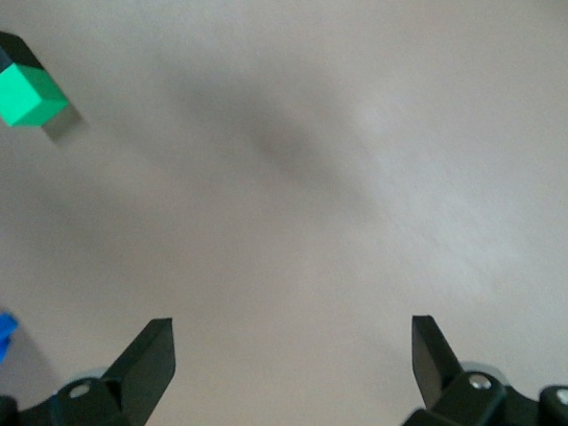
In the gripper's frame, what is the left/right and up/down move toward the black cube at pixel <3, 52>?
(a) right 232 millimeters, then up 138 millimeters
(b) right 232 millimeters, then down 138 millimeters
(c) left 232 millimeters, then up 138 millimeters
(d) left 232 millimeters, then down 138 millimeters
(c)
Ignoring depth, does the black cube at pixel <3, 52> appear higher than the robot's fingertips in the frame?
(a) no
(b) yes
(b)
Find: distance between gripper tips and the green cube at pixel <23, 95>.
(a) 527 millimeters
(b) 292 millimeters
(b)
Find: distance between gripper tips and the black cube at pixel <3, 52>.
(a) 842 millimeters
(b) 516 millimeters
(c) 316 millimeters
(c)
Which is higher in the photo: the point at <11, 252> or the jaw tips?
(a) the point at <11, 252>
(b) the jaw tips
(a)
